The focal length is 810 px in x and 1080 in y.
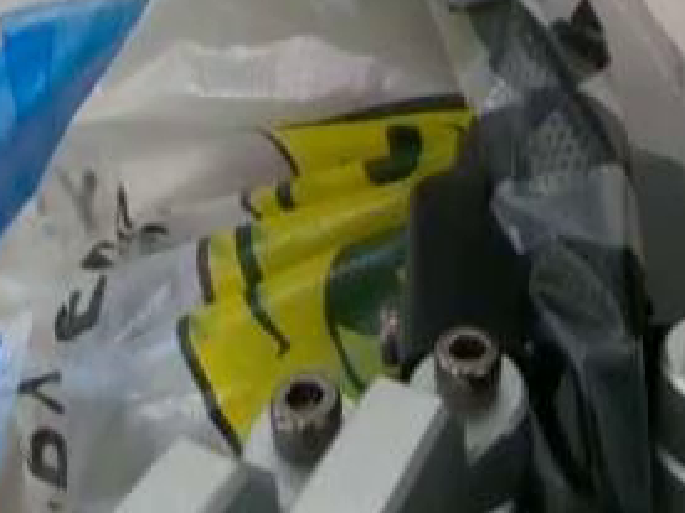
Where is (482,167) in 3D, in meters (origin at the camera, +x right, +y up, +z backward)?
(0.022, 0.010, -0.122)

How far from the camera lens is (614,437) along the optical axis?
9.6 cm

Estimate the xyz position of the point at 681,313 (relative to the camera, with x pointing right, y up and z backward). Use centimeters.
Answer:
(4.3, -0.6, -10.0)

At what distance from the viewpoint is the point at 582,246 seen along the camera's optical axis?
0.350 feet

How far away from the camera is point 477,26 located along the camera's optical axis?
130mm

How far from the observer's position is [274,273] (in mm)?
156

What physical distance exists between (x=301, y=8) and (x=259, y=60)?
12 mm

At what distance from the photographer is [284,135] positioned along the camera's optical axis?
16.0cm

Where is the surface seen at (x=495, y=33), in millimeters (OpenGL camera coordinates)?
(25, 27, -128)

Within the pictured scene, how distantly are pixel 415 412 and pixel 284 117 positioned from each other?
87 millimetres

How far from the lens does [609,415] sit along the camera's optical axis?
0.10m

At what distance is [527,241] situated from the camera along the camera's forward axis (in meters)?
0.11

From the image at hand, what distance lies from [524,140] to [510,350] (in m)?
0.03

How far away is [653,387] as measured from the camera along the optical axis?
0.10 m

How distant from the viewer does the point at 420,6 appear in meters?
0.15
